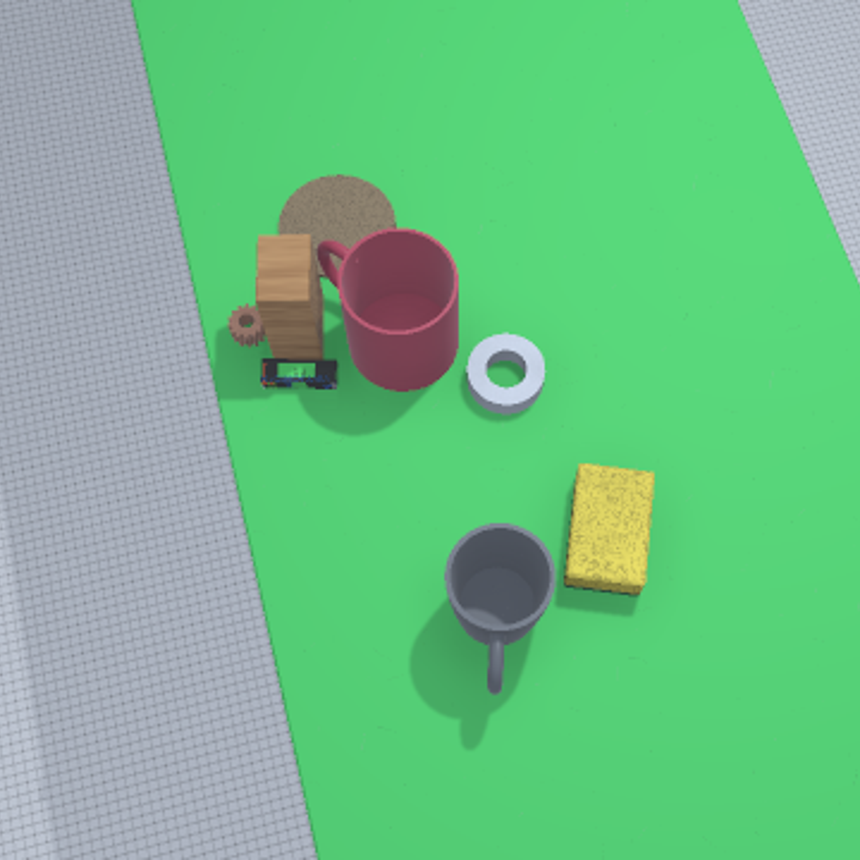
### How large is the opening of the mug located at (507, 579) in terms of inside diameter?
7 cm

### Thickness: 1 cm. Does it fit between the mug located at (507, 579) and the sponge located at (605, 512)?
yes

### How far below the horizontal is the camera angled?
68 deg

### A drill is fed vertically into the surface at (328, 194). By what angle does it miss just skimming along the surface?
90 deg

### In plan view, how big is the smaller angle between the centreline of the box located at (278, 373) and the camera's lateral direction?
1 deg

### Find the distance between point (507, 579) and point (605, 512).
9 cm

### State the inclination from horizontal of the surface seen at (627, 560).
0 deg

